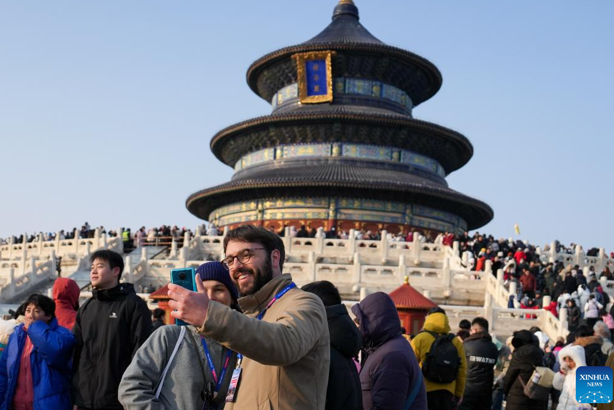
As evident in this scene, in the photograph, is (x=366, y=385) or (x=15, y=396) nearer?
(x=366, y=385)

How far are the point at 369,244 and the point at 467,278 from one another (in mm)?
4436

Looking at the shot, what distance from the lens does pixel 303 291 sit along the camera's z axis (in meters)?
3.55

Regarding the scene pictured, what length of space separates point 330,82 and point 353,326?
3286 centimetres

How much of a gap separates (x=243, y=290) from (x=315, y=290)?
1000 millimetres

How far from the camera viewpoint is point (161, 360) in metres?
3.98

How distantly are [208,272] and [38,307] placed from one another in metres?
2.73

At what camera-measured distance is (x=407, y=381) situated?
5065 mm

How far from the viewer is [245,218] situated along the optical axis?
116 feet

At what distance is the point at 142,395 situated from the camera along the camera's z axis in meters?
3.91

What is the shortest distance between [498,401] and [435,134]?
26190 mm

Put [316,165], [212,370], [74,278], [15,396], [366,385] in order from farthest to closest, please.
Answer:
[316,165] > [74,278] > [15,396] > [366,385] > [212,370]

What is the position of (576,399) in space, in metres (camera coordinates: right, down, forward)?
(2.19, 1.58, 6.51)

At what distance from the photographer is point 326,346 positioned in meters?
3.40

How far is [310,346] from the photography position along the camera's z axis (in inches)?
126

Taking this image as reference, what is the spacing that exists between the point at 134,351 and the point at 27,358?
1007mm

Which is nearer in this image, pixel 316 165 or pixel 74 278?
pixel 74 278

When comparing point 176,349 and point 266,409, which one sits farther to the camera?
point 176,349

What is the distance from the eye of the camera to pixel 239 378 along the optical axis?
11.2ft

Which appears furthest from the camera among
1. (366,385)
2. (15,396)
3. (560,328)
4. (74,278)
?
(74,278)

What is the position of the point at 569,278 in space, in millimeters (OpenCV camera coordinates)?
(6534, 1822, 19952)

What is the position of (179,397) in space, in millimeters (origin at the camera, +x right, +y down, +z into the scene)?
(-626, 950, 3951)

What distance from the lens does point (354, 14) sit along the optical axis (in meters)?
40.9
